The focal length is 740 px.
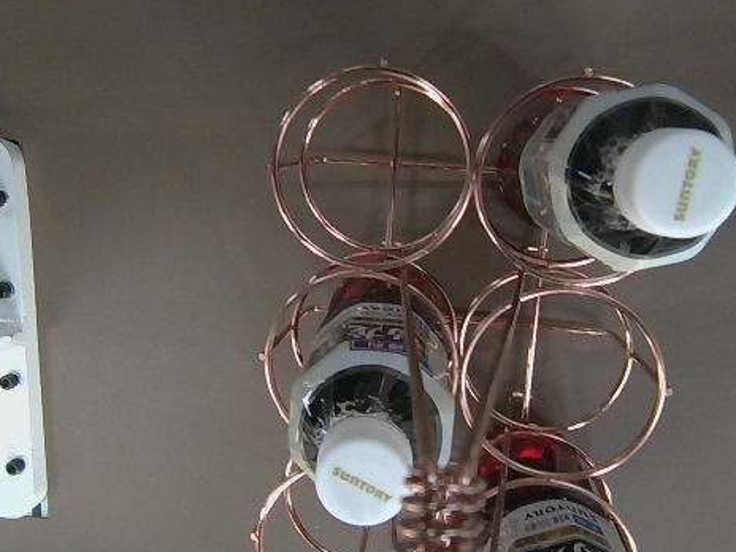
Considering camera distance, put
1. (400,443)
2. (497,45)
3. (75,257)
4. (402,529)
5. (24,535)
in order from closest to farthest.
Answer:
(402,529)
(400,443)
(497,45)
(75,257)
(24,535)

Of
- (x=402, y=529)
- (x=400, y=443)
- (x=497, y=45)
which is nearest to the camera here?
(x=402, y=529)

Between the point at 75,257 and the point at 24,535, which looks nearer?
the point at 75,257

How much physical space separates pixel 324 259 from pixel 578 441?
18.7cm

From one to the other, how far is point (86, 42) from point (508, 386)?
329 mm

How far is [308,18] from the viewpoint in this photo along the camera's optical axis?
16.72 inches

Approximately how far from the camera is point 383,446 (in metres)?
0.23

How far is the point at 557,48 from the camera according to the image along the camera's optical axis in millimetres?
406

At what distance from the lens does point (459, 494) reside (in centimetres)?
16.2

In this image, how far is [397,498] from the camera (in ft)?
0.77

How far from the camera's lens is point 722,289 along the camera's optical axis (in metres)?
0.41

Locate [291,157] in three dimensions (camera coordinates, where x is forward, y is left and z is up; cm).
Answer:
(44.1, 4.6, 7.1)

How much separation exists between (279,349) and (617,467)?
214 millimetres

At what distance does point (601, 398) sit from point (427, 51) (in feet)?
0.74

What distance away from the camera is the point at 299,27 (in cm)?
42.6

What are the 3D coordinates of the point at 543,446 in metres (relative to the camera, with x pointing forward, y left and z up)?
(0.403, -0.095, -0.093)

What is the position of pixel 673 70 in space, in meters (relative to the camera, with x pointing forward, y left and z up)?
(0.399, -0.165, 0.111)

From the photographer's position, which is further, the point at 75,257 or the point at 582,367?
the point at 75,257

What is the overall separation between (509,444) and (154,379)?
0.23 m

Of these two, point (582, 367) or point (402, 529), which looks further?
point (582, 367)

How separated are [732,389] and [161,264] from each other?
1.142 feet

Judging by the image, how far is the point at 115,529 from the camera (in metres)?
0.50

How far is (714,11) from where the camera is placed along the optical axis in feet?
1.28
